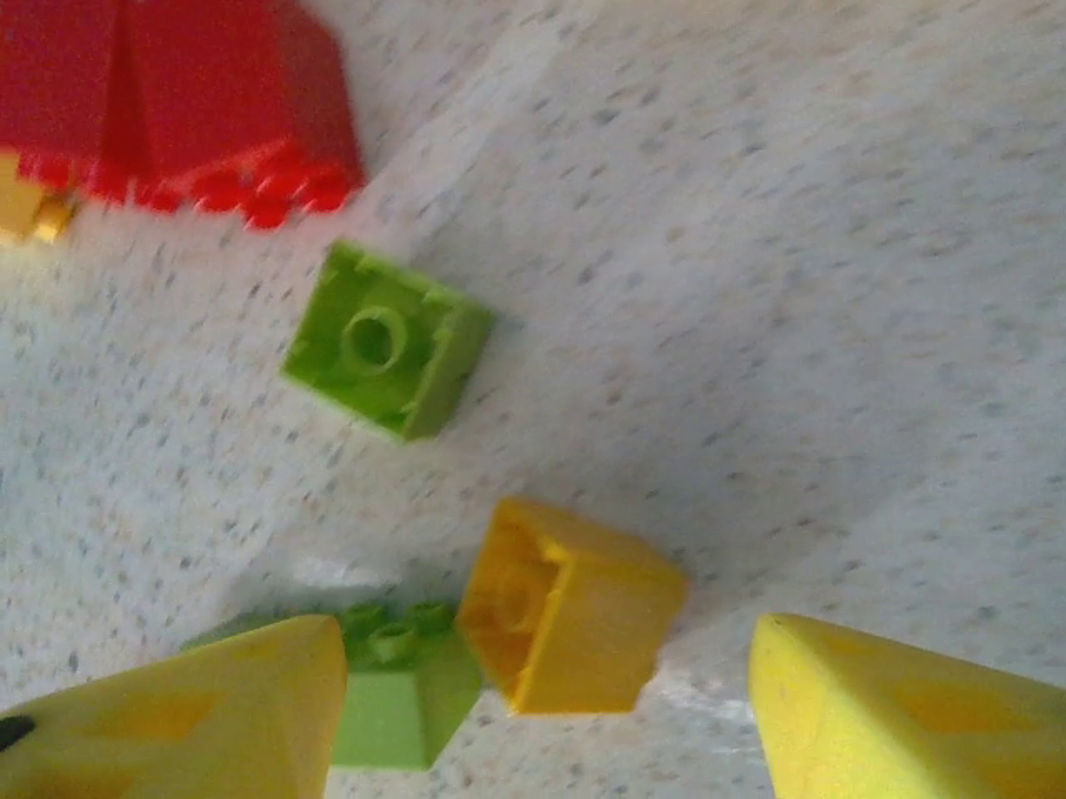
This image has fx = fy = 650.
Operator: If the green brick seen at (402,683) were picked up and set down at the orange-yellow brick seen at (570,608), which way would it have moved across the image: left or right?
Robot: right
Operator: In terms of width, is the orange-yellow brick seen at (570,608) larger than 3cm? (yes/no)
Robot: yes
